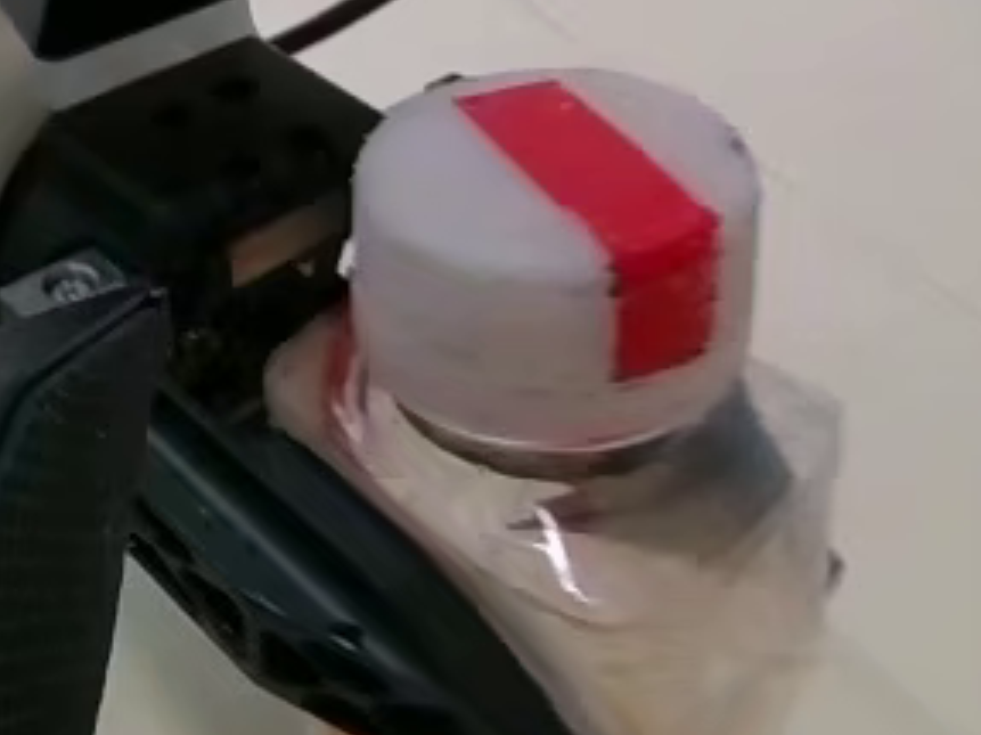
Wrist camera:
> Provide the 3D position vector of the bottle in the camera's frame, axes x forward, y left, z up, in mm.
(115, -6, -15)
